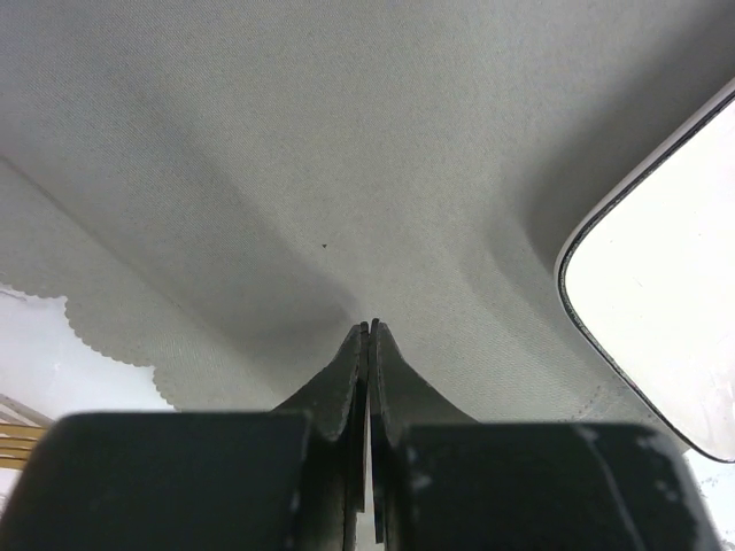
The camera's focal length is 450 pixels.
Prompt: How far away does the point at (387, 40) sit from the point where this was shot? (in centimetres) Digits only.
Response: 12.6

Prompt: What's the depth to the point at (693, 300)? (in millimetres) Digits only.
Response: 178

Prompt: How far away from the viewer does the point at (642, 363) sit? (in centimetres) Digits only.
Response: 19.2

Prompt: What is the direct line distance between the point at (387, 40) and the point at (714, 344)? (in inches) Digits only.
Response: 7.4

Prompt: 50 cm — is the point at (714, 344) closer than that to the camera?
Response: yes

